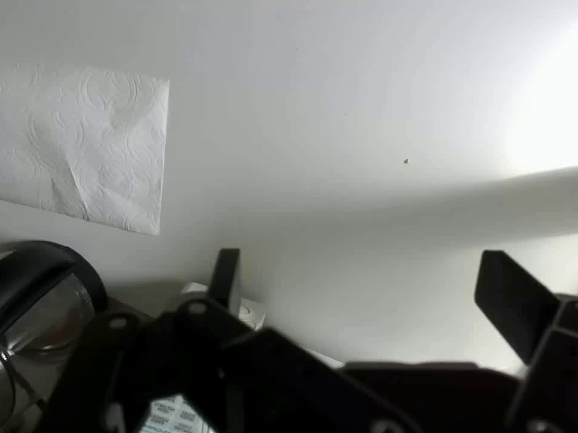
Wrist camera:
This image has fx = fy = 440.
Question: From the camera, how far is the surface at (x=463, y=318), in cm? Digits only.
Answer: 51.8

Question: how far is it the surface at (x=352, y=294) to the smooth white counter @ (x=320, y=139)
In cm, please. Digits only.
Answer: 19.2

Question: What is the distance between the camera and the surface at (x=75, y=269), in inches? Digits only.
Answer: 21.2

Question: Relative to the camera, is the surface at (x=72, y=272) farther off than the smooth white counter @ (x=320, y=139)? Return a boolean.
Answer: True

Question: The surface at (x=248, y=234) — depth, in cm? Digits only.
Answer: 51.4

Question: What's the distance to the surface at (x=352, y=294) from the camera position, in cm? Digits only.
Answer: 52.7

